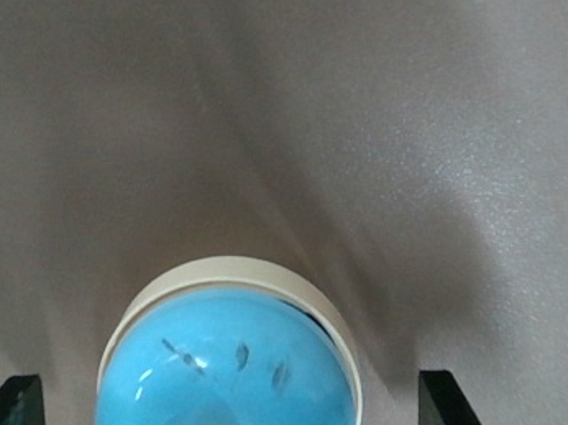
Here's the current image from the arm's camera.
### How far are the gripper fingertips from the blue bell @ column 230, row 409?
around 4.3 centimetres

